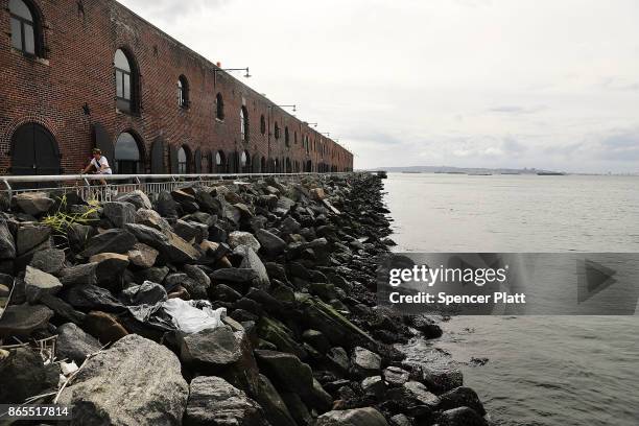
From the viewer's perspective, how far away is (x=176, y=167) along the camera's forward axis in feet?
67.6

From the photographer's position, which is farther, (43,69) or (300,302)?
(43,69)

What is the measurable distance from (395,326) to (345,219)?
40.4 ft

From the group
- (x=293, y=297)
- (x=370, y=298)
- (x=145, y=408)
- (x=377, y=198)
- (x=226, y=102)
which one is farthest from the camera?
(x=377, y=198)

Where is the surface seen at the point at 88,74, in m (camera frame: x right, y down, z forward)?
(-7.50, -4.49, 14.70)

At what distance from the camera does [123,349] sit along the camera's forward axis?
13.5ft

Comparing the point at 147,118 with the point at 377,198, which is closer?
the point at 147,118

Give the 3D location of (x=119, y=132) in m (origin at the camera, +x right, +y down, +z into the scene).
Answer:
(-7.25, -2.93, 16.44)

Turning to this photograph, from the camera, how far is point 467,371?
8266 millimetres

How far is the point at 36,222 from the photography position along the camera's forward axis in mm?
6152

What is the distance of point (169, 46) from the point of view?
66.5 feet

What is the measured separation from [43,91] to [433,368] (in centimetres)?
1265

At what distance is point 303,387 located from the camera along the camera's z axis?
5492 mm

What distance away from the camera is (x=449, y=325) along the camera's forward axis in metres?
10.8

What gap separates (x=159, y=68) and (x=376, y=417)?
60.1 feet

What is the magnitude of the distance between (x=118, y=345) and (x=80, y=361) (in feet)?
1.20

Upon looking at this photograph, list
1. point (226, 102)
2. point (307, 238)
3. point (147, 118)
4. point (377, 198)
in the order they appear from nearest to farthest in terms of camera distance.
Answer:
point (307, 238) → point (147, 118) → point (226, 102) → point (377, 198)

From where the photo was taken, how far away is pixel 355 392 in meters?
6.33

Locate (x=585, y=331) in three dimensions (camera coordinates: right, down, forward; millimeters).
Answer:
(6436, 2870, 10977)

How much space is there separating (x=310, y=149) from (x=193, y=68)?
115 ft

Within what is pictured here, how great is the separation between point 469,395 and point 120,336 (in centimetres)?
476

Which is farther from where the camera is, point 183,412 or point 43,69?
point 43,69

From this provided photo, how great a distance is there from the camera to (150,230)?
268 inches
